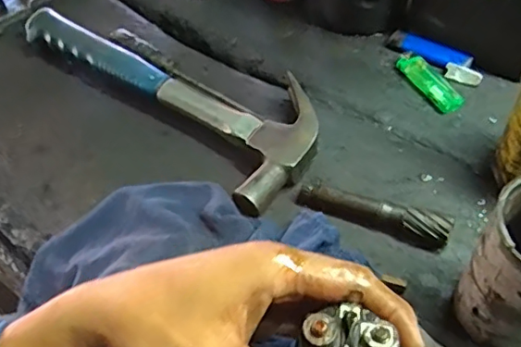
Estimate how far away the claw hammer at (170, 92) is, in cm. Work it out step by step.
Edge pixels: (41, 7), (277, 195)
Physical size across the line of sight ≈ 28.2 cm
Size in pixels = sqrt((277 - 41)^2 + (195 - 7)^2) = 302 px
Focal length ≈ 550 px
Distance = focal length * physical size / size in pixels = 550 * 28.2 / 302 = 51.4 cm
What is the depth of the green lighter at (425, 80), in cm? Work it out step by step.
Edge pixels: (401, 55), (456, 111)
Physical size across the line of sight ≈ 7.1 cm
Size in pixels = sqrt((456 - 401)^2 + (111 - 55)^2) = 78 px
Distance = focal length * physical size / size in pixels = 550 * 7.1 / 78 = 50.1 cm
